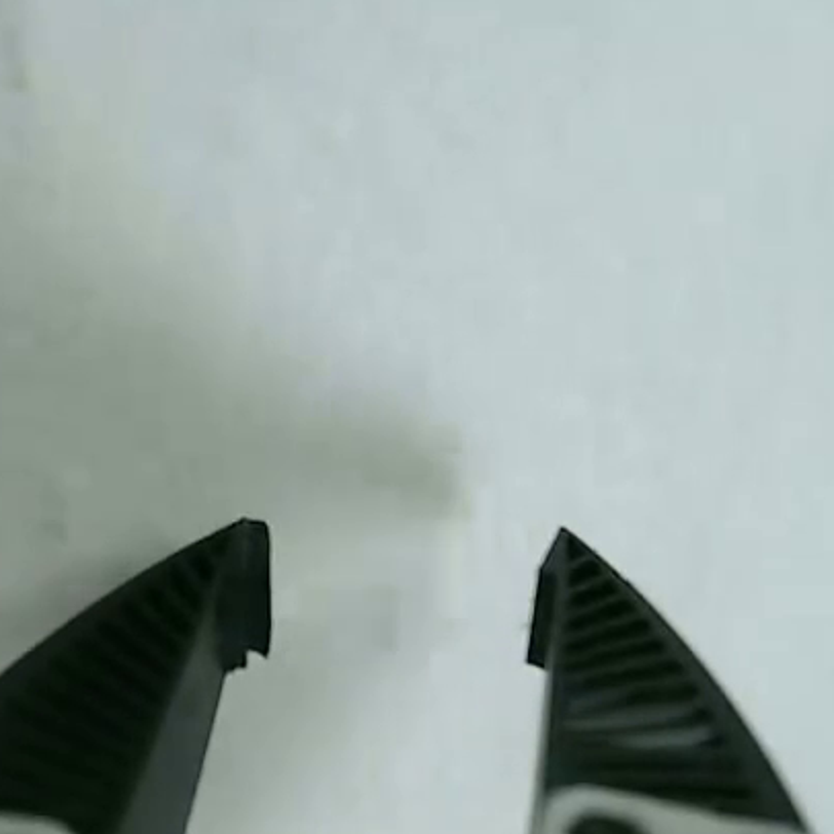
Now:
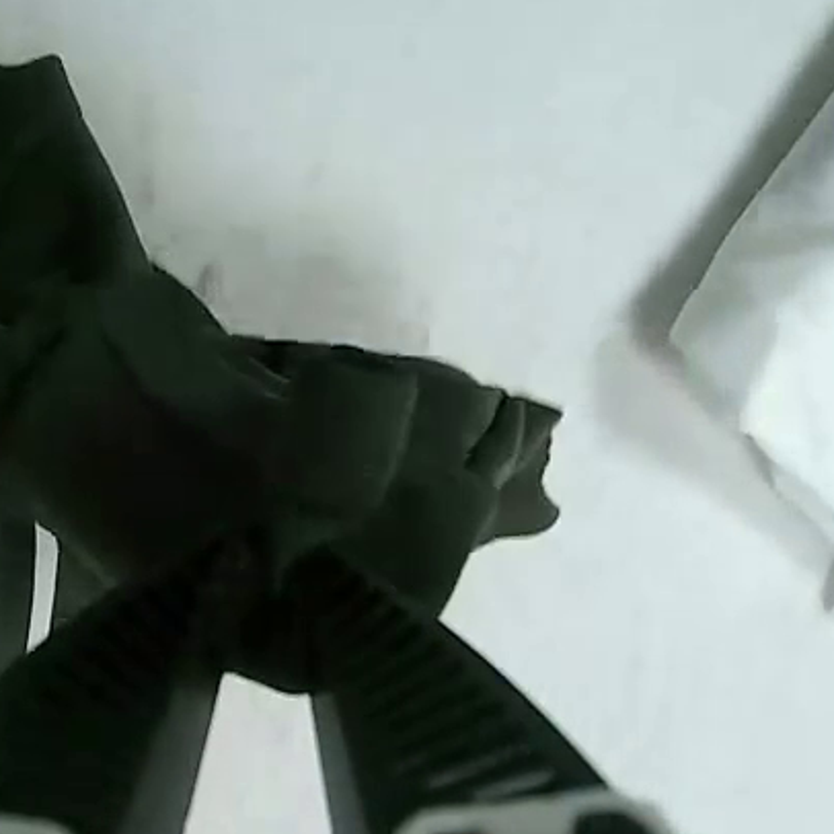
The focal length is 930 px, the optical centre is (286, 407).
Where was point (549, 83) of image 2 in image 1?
out of view
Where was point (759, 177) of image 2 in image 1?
out of view
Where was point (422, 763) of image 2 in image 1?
on the gripper
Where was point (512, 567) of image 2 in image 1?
[443, 160]
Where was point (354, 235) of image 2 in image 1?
out of view
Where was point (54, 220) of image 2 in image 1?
out of view
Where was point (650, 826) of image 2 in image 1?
on the gripper
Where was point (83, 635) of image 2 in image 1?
on the gripper
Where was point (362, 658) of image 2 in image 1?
on the gripper
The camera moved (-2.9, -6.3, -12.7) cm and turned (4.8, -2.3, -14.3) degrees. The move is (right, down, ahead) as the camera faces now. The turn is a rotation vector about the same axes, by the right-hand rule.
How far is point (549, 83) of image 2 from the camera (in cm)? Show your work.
In image 1: out of view, so can't triangulate
Estimated depth ≈ 26.7 cm
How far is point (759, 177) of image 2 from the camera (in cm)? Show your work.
In image 1: out of view, so can't triangulate
Estimated depth ≈ 27.0 cm
